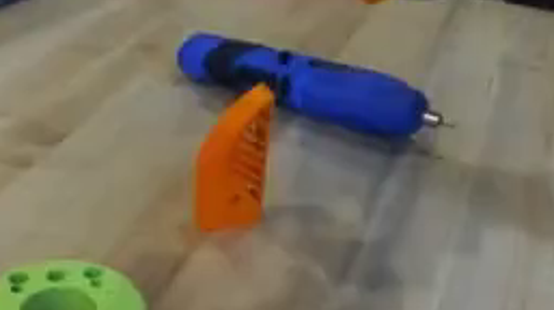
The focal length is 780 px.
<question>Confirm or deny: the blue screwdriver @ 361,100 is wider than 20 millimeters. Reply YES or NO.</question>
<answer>YES</answer>
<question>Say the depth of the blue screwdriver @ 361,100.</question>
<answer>58.5 centimeters</answer>
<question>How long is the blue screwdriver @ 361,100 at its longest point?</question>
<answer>21.9 centimeters</answer>
